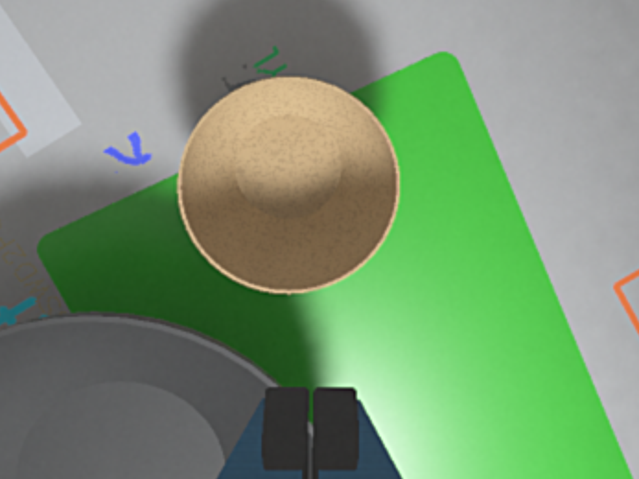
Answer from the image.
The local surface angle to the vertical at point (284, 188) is 90 deg.
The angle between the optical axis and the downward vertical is 17 deg.
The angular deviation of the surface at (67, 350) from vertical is 53 deg.
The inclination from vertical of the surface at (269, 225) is 46 deg.
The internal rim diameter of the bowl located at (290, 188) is 8.4 cm.
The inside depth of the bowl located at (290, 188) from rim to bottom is 4.0 cm.
